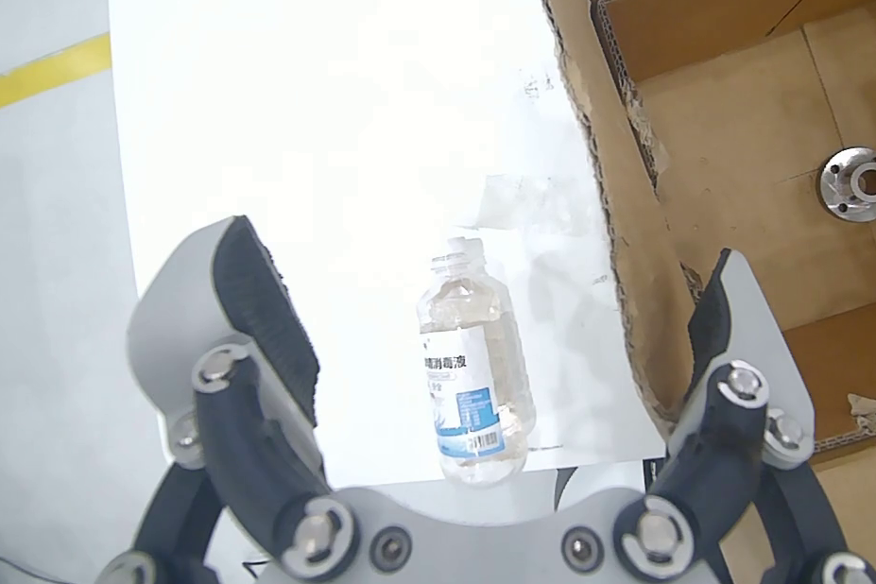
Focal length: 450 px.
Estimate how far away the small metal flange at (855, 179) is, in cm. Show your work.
True size ≈ 5.6 cm
Opposite edges: (852, 148), (861, 223)
Apparent size = √((861 - 852)² + (223 - 148)²) = 76 px
Depth = focal length · true size / apparent size = 450 · 5.6 / 76 = 33.2 cm
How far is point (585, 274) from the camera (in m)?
0.368
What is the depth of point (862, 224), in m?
0.332
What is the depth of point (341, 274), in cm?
39.3
